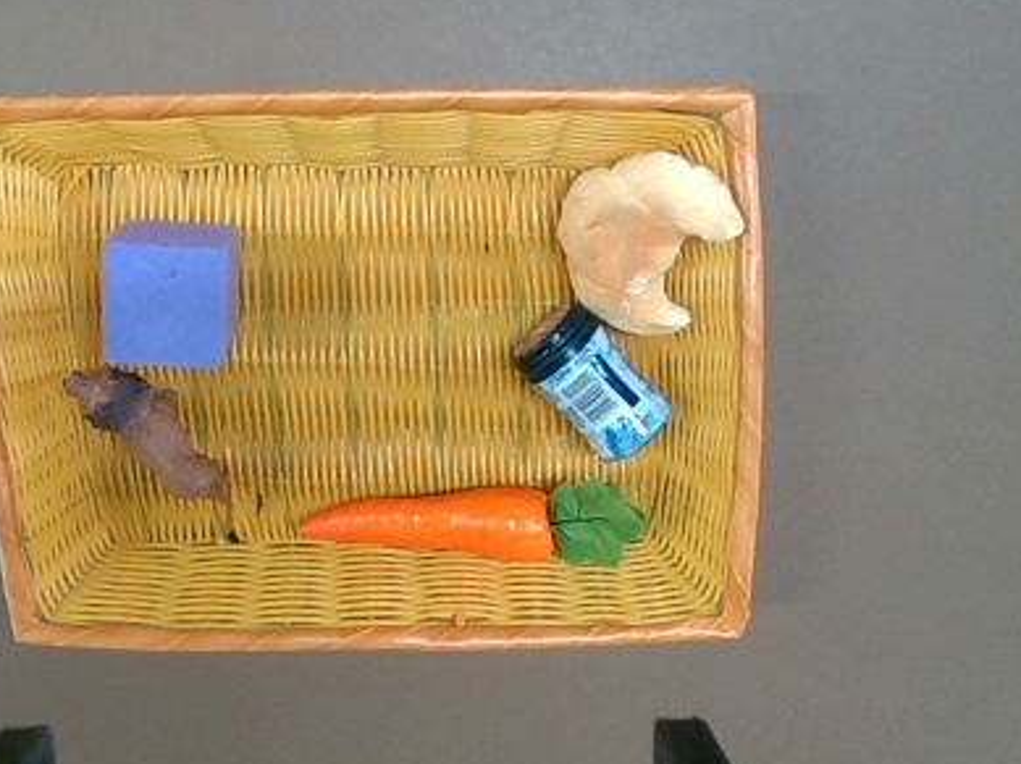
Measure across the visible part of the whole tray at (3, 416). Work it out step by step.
True span ≈ 28.3 cm
Edge pixels: (348, 96), (357, 647)
Apparent span = sqrt((357 - 348)^2 + (647 - 96)^2) = 551 px
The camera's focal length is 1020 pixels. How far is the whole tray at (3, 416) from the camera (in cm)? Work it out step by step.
Distance = focal length * true span / apparent span = 1020 * 28.3 / 551 = 52.4 cm
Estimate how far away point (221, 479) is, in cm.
54.9
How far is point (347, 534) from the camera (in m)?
0.575
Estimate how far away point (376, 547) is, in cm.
58.0
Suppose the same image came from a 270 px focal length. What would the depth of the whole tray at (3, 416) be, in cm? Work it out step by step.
Distance = focal length * true span / apparent span = 270 * 28.3 / 551 = 13.9 cm
